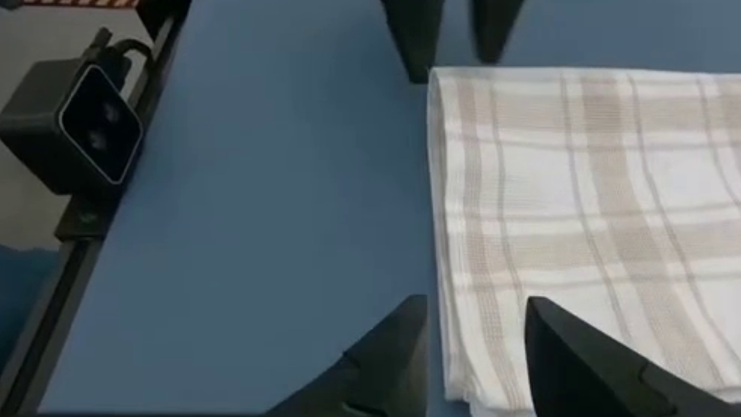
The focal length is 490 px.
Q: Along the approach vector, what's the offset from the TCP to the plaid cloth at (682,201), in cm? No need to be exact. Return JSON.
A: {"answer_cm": 12}
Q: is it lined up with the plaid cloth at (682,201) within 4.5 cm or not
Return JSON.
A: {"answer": false}
